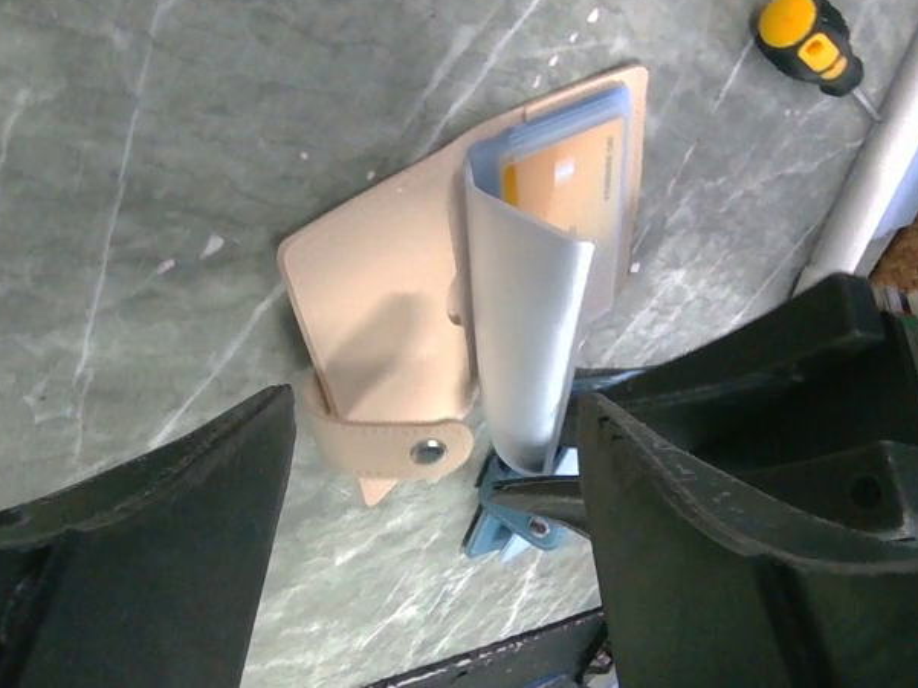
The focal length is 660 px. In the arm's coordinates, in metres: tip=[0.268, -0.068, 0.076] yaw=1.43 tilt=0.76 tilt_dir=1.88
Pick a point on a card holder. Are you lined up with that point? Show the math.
Card holder: pixel (374, 263)
Spot straight below the gripper: (305, 297)
Error right in the image ≈ 0.024 m
Error up in the image ≈ 0.003 m
Image right, in the arm's axes = (cos(yaw), sin(yaw)) = (cos(1.43), sin(1.43)) = (0.140, 0.990)
Image up, in the arm's axes = (-sin(yaw), cos(yaw)) = (-0.990, 0.140)
Move = error right × image right + error up × image up = 0.024 × (0.140, 0.990) + 0.003 × (-0.990, 0.140) = (0.000, 0.024) m
Goal = tip + move = (0.268, -0.068) + (0.000, 0.024) = (0.268, -0.044) m
Distance to move = √(0.000² + 0.024²) = 0.024 m
Lined up (within 0.02 m)? 0.024 ≥ 0.02, so no
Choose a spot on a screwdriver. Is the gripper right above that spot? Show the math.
Screwdriver: pixel (802, 31)
Spot straight below the gripper: (305, 297)
Error right in the image ≈ 0.216 m
Error up in the image ≈ 0.053 m
Image right, in the arm's axes = (cos(yaw), sin(yaw)) = (cos(1.43), sin(1.43)) = (0.140, 0.990)
Image up, in the arm's axes = (-sin(yaw), cos(yaw)) = (-0.990, 0.140)
Move = error right × image right + error up × image up = 0.216 × (0.140, 0.990) + 0.053 × (-0.990, 0.140) = (-0.022, 0.221) m
Goal = tip + move = (0.268, -0.068) + (-0.022, 0.221) = (0.246, 0.153) m
Distance to move = √((-0.022)² + 0.221²) = 0.222 m
Lined up (within 0.02 m)? 0.222 ≥ 0.02, so no
